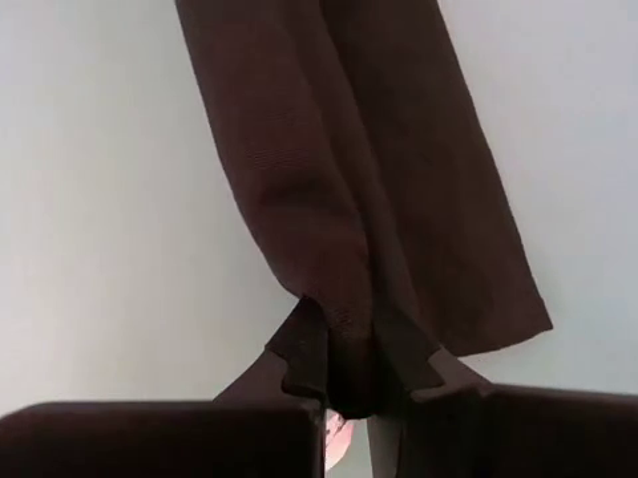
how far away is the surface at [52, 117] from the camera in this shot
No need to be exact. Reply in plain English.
The depth is 6 in.
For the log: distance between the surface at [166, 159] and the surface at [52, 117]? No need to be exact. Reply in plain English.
Straight line: 2 in.
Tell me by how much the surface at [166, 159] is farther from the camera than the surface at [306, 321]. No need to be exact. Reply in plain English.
3 in.
